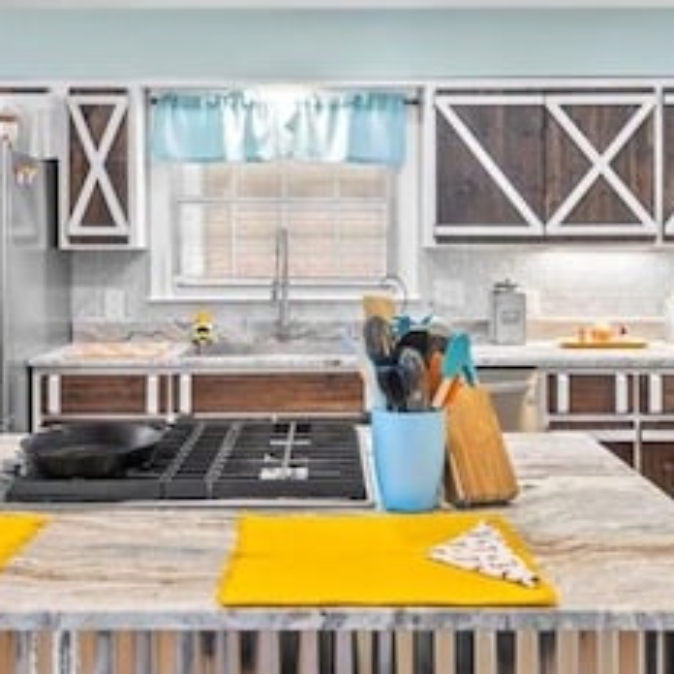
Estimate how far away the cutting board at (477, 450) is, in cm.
183.2
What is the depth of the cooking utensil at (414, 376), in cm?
172.4
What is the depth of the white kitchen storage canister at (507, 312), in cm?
464.8
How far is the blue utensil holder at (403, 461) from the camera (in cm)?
176.2
